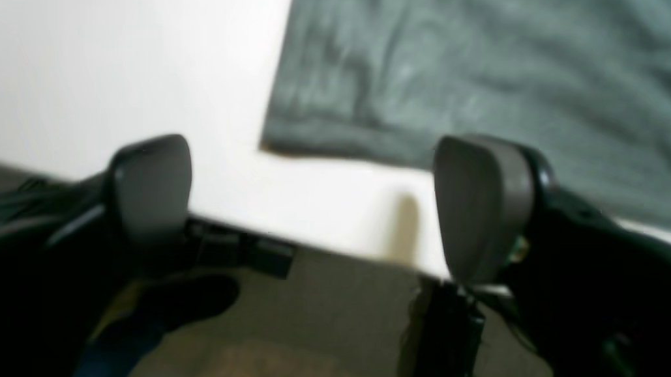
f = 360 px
<question>Depth to pixel (606, 54), please. Roughly is fine.</question>
<answer>Roughly 13 centimetres.</answer>
<question>How far off is pixel (98, 7) from whoever took this picture? Roughly is fine.</question>
<answer>Roughly 14 centimetres.</answer>
<question>Who's closer to the camera, pixel (331, 316) or pixel (470, 73)?</question>
<answer>Pixel (470, 73).</answer>
<question>How far into the scene is pixel (280, 342), counting from the camera? Roughly is fine.</question>
<answer>Roughly 91 centimetres.</answer>
<question>How far are pixel (71, 167) and pixel (470, 73) from each other? Roughly is fine.</question>
<answer>Roughly 16 centimetres.</answer>
<question>From this vantage point, how far off is pixel (71, 167)? Roughly is fine.</question>
<answer>Roughly 14 centimetres.</answer>
